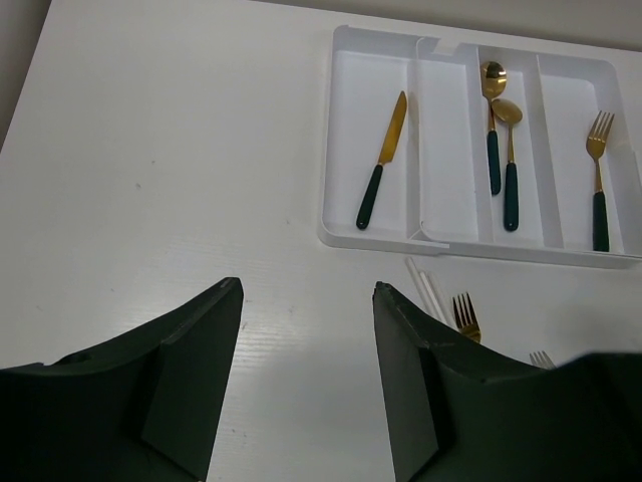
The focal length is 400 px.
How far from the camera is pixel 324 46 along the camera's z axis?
20.07 inches

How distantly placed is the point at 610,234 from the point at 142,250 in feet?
1.757

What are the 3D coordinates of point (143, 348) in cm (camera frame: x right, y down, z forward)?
(-3.7, 2.2, 8.1)

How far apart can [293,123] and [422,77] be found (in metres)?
0.180

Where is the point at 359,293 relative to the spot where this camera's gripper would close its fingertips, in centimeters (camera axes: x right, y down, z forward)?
(4.7, 3.6, 27.2)

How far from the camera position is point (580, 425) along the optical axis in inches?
1.41

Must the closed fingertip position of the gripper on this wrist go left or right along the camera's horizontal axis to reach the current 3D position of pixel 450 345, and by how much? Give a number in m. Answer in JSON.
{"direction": "right", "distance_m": 0.034}

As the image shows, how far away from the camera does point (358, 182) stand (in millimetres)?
456

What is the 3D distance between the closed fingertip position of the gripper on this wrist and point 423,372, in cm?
7.8

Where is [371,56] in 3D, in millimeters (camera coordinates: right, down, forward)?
(66, -243, 508)

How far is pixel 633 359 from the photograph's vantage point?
3.4 cm

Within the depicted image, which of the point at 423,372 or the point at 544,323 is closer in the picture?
the point at 423,372

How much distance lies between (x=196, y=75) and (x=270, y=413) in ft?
1.302

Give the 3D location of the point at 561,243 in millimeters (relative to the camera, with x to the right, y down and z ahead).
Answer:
(264, -1, 430)

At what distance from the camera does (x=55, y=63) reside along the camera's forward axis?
46.9 centimetres

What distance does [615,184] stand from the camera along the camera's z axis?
0.481 m

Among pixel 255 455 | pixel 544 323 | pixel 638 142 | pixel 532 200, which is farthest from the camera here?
pixel 638 142

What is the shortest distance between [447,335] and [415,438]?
2.4 centimetres

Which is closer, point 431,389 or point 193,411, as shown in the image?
point 431,389

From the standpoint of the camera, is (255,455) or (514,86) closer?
(255,455)

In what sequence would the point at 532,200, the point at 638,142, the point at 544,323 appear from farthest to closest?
1. the point at 638,142
2. the point at 532,200
3. the point at 544,323

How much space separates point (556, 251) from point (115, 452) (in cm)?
45.5

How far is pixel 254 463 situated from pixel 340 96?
0.415m

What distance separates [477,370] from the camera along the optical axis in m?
0.068

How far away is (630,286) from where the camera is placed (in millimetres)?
454

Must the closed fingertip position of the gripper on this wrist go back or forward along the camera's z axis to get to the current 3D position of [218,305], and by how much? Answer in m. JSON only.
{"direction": "back", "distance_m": 0.031}

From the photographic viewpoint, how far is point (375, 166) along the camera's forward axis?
45.9 cm
